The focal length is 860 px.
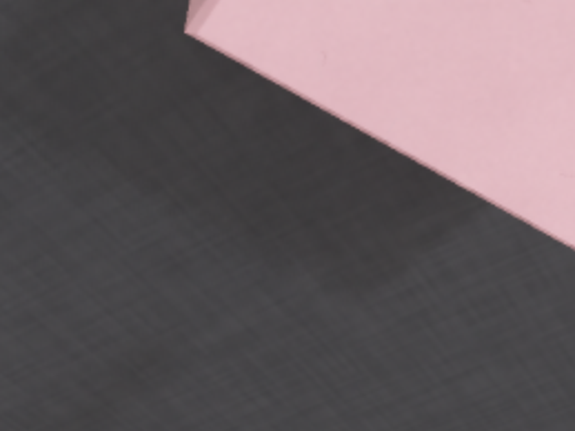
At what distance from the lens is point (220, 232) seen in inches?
8.36

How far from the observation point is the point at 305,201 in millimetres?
206

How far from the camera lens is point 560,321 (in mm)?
235

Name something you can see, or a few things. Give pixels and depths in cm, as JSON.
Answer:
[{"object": "block", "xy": [525, 7], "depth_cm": 10.9}]

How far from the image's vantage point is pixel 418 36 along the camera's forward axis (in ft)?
0.365

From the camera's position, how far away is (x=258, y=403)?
0.844 ft

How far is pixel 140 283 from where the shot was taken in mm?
224
